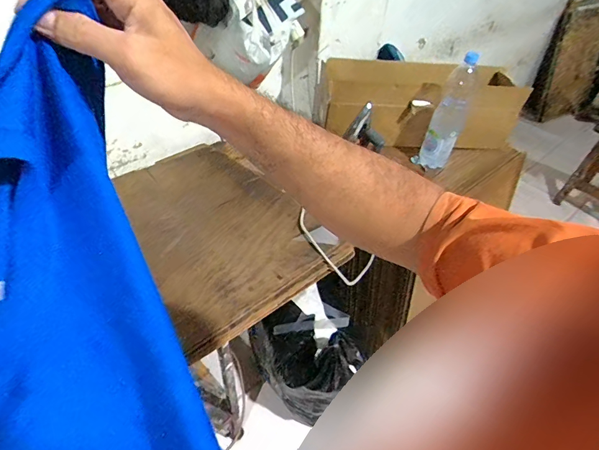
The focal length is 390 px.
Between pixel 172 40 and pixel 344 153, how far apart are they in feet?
0.518

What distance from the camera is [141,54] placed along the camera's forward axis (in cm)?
25.2

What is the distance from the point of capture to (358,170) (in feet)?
1.106

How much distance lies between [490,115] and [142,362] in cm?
123.9

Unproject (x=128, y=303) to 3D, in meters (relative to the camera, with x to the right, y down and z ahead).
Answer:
(-0.118, 0.054, 0.268)

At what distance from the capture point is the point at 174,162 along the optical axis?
116.7 cm

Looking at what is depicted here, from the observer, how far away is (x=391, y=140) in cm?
129.6

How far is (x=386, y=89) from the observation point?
46.39 inches

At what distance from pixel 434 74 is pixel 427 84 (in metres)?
0.043

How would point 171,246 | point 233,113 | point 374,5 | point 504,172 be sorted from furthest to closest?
point 504,172, point 374,5, point 171,246, point 233,113

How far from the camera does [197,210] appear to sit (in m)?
0.967

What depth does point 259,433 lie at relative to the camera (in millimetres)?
1392

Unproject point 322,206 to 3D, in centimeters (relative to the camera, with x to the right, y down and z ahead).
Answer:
(2.1, -1.7, 35.1)

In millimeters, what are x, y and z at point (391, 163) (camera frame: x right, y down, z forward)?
(83, -56, 349)

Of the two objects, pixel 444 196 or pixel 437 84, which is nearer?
pixel 444 196

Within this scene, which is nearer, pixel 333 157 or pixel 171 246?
pixel 333 157

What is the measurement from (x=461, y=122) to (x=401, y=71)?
0.801 feet

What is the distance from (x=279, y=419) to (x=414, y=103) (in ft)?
3.881

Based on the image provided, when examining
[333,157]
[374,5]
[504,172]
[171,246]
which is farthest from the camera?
[504,172]

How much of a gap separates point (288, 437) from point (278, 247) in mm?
837

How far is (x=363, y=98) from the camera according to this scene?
123.6 centimetres

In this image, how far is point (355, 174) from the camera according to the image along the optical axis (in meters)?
0.336
